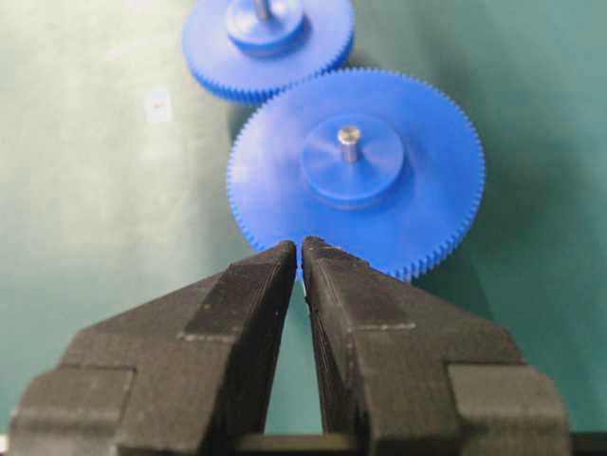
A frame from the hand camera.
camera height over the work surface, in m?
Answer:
0.353
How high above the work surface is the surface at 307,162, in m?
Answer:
0.061
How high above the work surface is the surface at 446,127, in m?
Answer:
0.053
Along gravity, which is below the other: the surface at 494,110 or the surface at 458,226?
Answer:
surface at 494,110
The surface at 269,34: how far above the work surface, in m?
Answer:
0.062
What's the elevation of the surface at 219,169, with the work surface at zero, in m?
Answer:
0.000
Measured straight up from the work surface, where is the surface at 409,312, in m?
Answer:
0.277
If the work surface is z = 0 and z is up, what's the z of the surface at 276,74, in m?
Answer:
0.051
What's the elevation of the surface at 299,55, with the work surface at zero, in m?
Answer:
0.051
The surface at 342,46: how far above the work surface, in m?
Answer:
0.050
